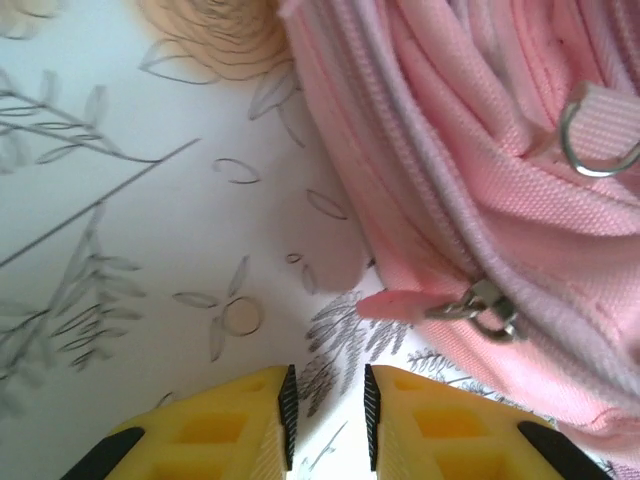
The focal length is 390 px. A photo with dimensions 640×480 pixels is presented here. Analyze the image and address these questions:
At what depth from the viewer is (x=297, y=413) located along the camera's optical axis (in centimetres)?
9.6

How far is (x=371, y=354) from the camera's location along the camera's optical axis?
0.350 ft

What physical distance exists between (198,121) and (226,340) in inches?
1.97

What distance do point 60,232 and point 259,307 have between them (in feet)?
0.144

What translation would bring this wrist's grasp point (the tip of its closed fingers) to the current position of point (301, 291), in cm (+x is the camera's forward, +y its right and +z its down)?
(0.4, -0.7, -2.2)

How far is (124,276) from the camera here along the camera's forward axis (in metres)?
0.080

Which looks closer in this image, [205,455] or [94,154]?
[205,455]

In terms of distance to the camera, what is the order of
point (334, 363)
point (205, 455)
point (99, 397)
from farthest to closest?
point (334, 363) → point (99, 397) → point (205, 455)

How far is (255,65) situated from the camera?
94 millimetres

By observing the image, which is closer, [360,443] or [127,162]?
[127,162]

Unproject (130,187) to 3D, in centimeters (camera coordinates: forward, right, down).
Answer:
(8.1, -4.0, -1.1)

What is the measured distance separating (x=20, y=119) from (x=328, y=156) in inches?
2.58

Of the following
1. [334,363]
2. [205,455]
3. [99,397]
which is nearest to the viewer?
[205,455]

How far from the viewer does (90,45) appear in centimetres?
7.8

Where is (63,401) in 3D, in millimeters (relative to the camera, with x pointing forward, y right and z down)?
(75, -50, 31)

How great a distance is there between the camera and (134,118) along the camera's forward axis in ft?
0.268

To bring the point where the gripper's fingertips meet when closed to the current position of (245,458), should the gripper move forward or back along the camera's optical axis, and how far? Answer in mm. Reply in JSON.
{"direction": "back", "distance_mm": 38}

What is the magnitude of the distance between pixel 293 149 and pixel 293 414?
65 millimetres

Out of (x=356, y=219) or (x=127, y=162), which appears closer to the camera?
(x=127, y=162)

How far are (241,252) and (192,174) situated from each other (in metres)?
0.021

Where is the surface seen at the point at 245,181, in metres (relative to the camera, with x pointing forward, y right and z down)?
(0.092, -0.018, -0.014)

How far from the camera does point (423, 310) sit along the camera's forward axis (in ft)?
0.296

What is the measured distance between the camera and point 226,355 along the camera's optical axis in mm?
89

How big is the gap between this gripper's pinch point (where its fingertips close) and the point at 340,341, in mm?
12

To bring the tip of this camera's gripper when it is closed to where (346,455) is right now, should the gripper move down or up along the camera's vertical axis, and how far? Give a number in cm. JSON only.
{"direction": "down", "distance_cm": 2.2}

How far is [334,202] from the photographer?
10.3 centimetres

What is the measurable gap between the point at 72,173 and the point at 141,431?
0.051 metres
